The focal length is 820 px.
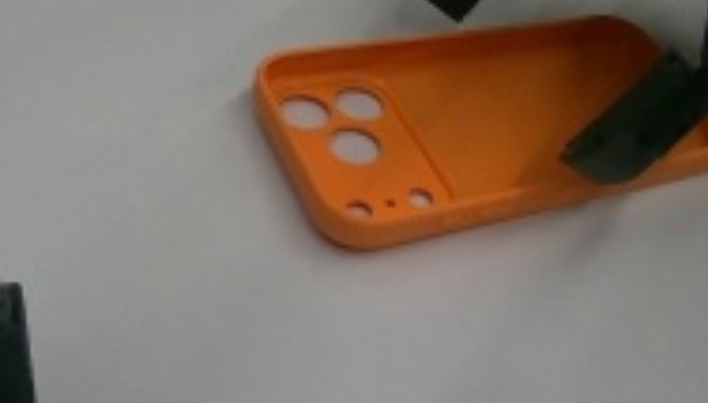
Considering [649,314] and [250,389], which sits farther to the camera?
[649,314]

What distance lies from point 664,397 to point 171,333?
12.9cm

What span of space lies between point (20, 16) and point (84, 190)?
0.08 meters

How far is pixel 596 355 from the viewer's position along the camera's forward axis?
218 millimetres

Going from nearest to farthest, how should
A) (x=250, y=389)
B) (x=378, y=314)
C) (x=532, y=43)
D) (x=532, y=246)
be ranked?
(x=250, y=389)
(x=378, y=314)
(x=532, y=246)
(x=532, y=43)

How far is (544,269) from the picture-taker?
0.773 ft

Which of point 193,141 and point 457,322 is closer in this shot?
point 457,322

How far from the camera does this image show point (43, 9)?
0.28m

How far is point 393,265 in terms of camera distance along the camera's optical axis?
9.01 inches

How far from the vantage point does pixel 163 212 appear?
0.23 meters

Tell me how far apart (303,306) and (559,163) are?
10.2 centimetres

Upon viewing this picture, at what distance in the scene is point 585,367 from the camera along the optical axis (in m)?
0.21

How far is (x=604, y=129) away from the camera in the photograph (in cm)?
22.1

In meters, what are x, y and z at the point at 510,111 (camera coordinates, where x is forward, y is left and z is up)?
(0.279, -0.053, 0.030)

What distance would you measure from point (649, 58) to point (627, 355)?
0.449ft

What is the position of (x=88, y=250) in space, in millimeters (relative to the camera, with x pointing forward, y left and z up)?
(217, 70, -13)

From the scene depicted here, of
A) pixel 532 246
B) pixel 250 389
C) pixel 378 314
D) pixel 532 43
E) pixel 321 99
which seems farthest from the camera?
pixel 532 43

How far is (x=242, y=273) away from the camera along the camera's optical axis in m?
0.22

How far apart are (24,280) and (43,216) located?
2.2cm

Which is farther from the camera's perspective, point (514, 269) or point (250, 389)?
point (514, 269)

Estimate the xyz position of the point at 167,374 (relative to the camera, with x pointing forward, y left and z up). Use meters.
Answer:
(0.195, 0.045, -0.042)

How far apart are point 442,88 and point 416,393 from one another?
0.12 metres

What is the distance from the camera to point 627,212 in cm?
25.7
